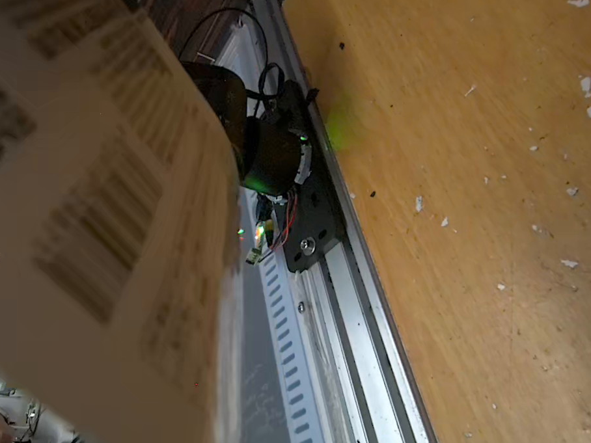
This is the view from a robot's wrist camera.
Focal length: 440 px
Q1. Where along the depth axis is the surface at (535, 163), counting from the camera?
A1. 0.280 m

Q2. Give the range difference of the surface at (278, 79) relative to the surface at (325, 330).
A2. 0.119 m

Q3. Depth estimate for the surface at (545, 327), please.
A3. 0.256 m

Q4. Estimate how far from the lens the surface at (264, 333) is.
A4. 0.433 m

